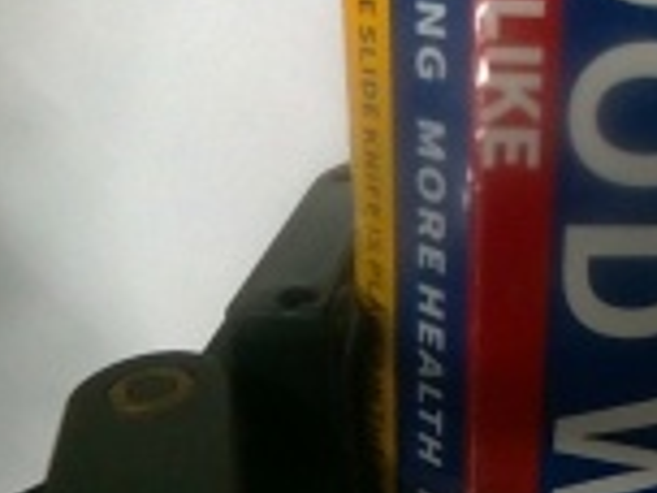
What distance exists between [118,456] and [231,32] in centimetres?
16.2

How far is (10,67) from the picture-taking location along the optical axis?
10.27 inches

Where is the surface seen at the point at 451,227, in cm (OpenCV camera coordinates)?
(0.9, -0.1, 6.7)

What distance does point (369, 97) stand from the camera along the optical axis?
0.068 m

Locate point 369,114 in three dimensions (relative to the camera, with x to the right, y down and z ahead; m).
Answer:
(0.003, -0.009, 0.068)

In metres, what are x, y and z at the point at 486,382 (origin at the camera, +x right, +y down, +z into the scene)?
(0.012, 0.010, 0.070)

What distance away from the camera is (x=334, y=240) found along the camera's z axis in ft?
0.285

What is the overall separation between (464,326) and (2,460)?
0.242 m

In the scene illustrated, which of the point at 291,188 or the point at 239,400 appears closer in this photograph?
the point at 239,400

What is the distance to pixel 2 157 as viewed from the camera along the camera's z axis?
0.879 feet

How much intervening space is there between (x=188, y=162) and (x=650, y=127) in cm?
17.9

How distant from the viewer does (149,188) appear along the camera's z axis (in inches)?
9.41

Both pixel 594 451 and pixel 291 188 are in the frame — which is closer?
pixel 594 451

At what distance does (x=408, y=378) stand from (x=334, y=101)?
5.40 inches

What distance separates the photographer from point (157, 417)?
72 millimetres

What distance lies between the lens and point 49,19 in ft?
0.821

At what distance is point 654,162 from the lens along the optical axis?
6.2 cm

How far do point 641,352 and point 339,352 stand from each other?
0.024 meters

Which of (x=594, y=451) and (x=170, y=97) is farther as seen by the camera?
(x=170, y=97)

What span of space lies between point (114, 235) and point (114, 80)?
1.50 inches

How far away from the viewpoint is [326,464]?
0.257ft
